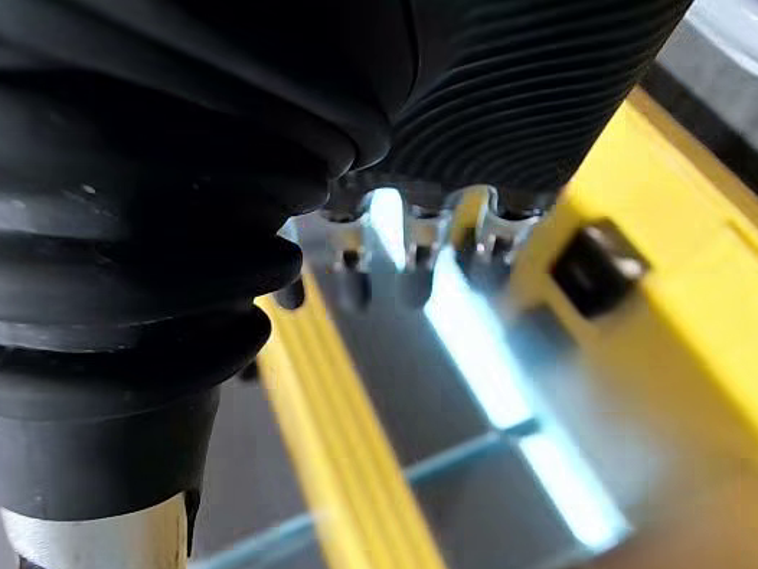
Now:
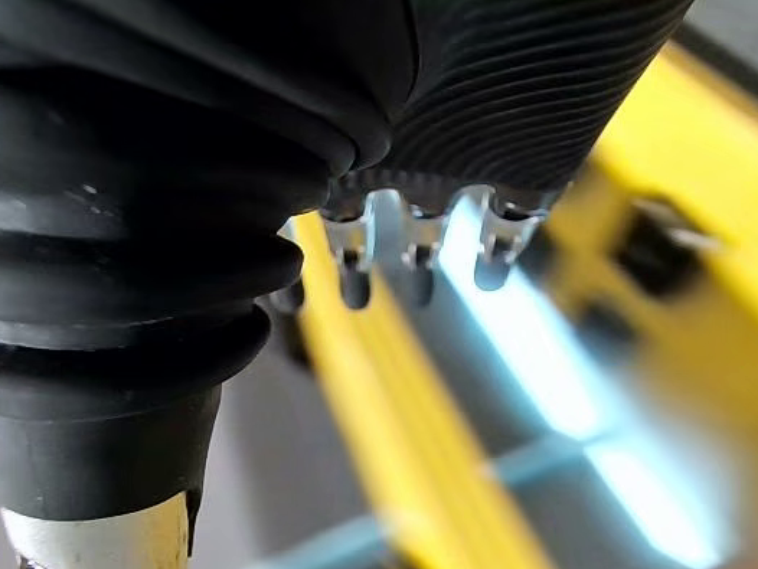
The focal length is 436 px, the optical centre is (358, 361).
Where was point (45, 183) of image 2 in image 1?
on the gripper
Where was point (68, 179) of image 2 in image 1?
on the gripper
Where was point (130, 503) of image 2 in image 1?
on the gripper
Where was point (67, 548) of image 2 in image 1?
on the gripper
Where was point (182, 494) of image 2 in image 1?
on the gripper
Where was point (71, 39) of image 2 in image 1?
on the gripper
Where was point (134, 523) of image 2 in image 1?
on the gripper
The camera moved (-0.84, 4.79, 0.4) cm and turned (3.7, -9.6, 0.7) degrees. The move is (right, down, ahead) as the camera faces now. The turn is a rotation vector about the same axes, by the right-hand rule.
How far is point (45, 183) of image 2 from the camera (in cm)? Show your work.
Same point in image 1: it moves with the camera, so can't triangulate
Depth by eye ≈ 4.0 cm
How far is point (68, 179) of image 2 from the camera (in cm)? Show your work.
Same point in image 1: it moves with the camera, so can't triangulate
Depth by eye ≈ 4.0 cm
